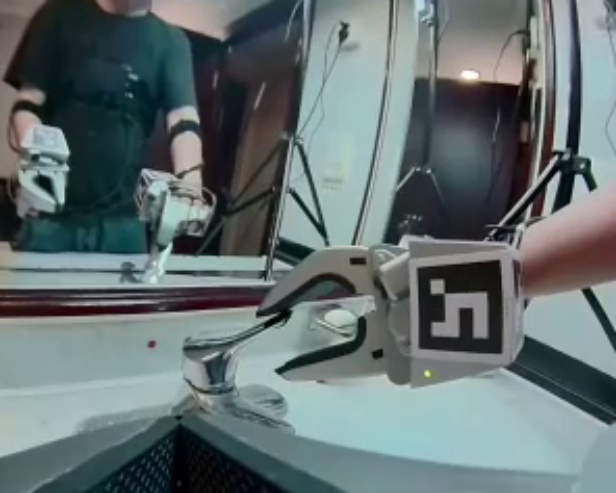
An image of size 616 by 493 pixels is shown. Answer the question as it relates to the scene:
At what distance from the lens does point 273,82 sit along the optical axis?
173.2 cm

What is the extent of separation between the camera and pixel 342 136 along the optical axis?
1.116 m

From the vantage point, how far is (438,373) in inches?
7.69

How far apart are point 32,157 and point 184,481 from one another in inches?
24.37

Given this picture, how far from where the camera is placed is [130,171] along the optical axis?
30.54 inches

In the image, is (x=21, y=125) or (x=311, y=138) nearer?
(x=21, y=125)

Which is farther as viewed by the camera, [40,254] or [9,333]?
[40,254]

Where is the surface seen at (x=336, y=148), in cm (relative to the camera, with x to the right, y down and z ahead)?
(10.8, -33.8, 112.6)

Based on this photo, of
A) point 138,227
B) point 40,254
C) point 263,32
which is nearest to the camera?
point 40,254

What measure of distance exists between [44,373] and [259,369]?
0.311 m

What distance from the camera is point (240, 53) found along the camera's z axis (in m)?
1.749

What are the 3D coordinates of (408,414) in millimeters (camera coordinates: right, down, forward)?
(167, 249, 470)

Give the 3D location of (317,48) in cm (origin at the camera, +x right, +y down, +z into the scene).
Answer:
(8.4, -77.8, 118.9)

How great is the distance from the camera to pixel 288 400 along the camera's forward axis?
1.379ft

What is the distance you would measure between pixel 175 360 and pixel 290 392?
0.570 feet

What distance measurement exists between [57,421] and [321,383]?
382mm

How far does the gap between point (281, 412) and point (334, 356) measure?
7.17 inches

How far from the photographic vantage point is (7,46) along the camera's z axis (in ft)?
3.654

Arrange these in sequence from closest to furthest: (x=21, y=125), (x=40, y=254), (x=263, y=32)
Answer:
1. (x=21, y=125)
2. (x=40, y=254)
3. (x=263, y=32)

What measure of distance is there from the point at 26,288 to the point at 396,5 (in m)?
1.294

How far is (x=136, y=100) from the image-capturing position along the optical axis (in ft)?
2.444

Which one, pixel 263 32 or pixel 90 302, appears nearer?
pixel 90 302

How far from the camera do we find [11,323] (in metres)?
0.207
